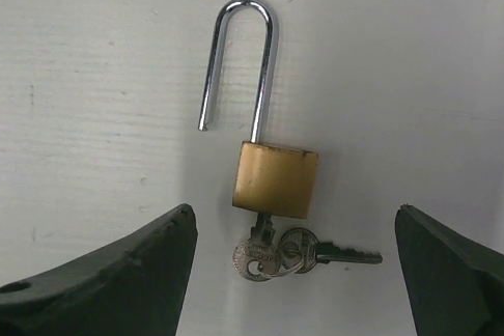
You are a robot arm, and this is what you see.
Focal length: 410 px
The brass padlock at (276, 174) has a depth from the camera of fifteen centimetres.
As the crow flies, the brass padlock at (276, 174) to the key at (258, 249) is three centimetres.
